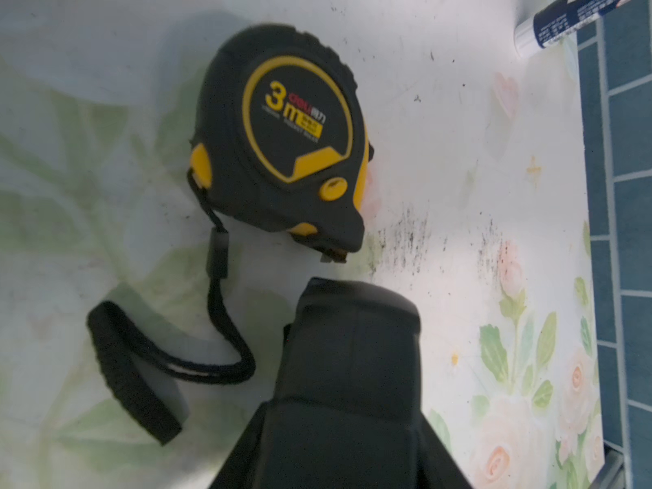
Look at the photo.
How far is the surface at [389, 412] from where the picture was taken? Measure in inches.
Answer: Roughly 2.5 inches
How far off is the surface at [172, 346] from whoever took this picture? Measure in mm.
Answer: Roughly 99 millimeters
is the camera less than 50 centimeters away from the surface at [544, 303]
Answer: Yes
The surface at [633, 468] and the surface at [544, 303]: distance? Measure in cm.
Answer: Roughly 28.5 centimeters
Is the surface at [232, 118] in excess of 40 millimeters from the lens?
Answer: Yes
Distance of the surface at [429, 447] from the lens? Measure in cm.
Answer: Roughly 6.8 centimeters
